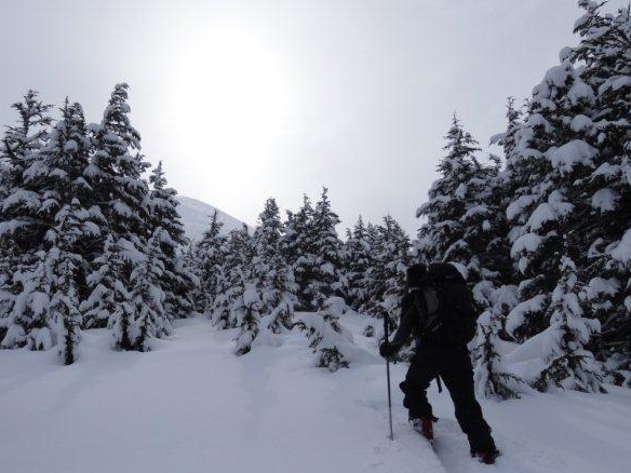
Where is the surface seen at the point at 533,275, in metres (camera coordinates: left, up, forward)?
(-7.35, -1.39, 14.70)

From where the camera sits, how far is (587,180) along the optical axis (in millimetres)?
12690

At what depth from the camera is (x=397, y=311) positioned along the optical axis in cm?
1401

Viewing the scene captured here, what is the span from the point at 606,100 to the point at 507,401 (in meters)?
10.4

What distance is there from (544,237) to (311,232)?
2314 centimetres

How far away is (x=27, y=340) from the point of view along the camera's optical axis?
12338mm

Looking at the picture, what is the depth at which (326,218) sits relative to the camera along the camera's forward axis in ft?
117

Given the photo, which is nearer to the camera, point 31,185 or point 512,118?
point 31,185

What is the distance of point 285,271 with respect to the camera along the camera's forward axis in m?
19.5

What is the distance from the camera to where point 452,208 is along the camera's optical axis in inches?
781

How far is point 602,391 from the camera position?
757 centimetres

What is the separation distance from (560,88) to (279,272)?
39.5ft

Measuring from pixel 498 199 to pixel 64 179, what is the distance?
65.4 ft

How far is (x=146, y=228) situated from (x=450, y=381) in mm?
22222

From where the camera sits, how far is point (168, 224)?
28.8m

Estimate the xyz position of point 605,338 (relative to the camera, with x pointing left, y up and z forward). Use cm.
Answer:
(-773, -278, 1157)

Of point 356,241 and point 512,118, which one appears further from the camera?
point 356,241

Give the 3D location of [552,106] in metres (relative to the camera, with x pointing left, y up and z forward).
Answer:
(-7.50, 4.08, 14.30)

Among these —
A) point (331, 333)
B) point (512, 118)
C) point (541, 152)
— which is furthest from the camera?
point (512, 118)

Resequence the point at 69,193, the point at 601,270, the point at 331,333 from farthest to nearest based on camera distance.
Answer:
the point at 69,193 → the point at 601,270 → the point at 331,333

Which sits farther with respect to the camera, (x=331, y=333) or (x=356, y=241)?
(x=356, y=241)

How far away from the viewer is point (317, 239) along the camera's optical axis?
115 ft

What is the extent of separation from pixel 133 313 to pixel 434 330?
9.46m
